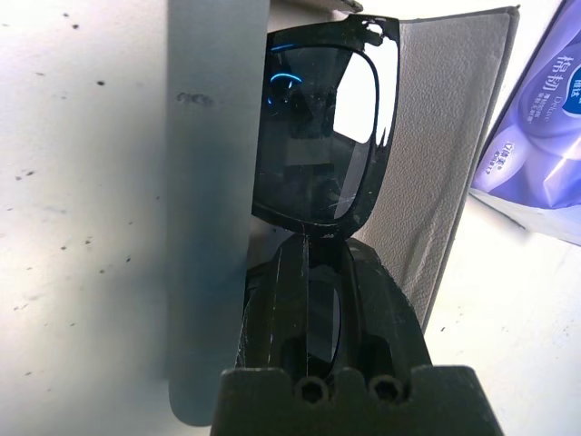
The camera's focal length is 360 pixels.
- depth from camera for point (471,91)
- 107 millimeters
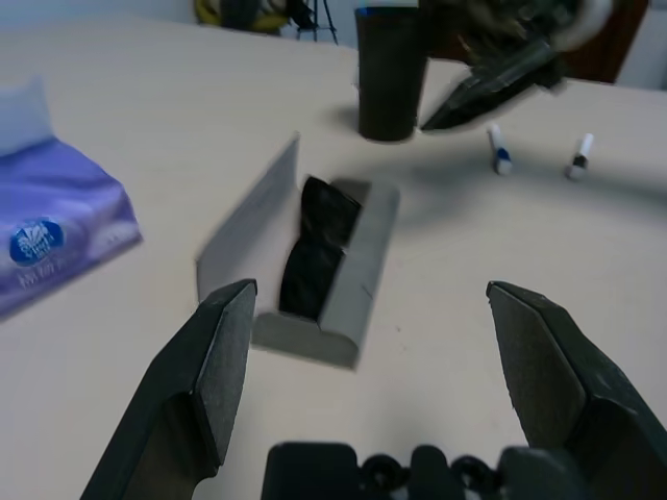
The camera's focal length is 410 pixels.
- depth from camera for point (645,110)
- 500 millimeters
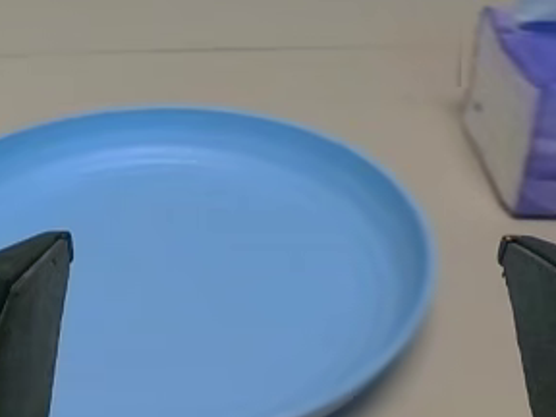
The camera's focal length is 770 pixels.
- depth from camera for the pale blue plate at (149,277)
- 264 millimeters
